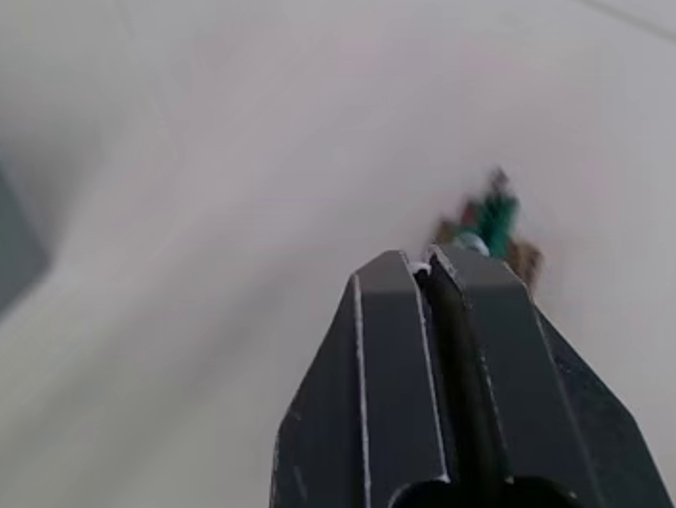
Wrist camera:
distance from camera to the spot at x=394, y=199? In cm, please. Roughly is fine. 19
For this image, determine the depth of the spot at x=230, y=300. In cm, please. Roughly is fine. 17
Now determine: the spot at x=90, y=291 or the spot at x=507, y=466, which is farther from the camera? spot at x=90, y=291
